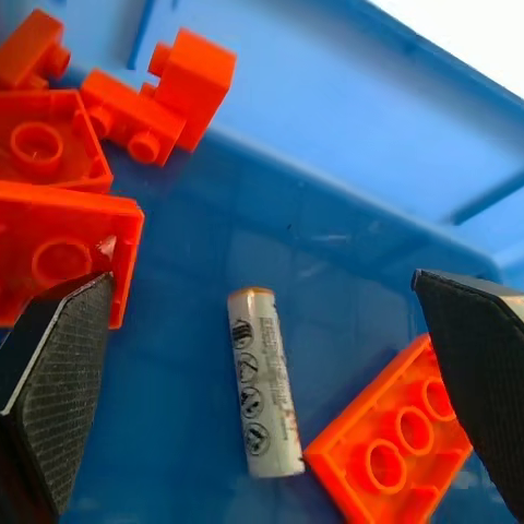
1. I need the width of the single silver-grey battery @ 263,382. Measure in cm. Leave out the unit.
1.5
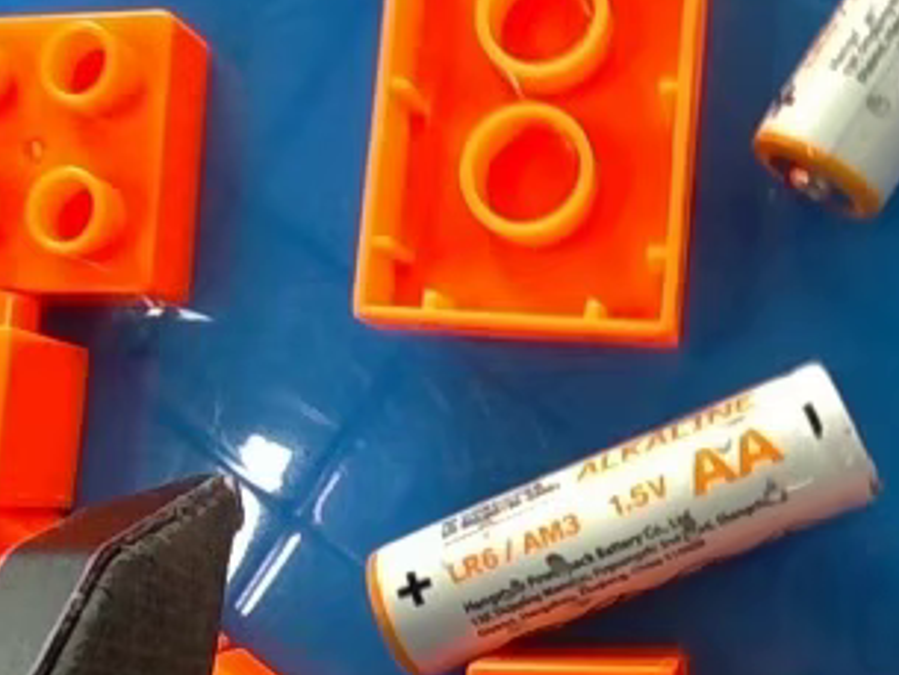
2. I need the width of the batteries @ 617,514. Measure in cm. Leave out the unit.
1.4
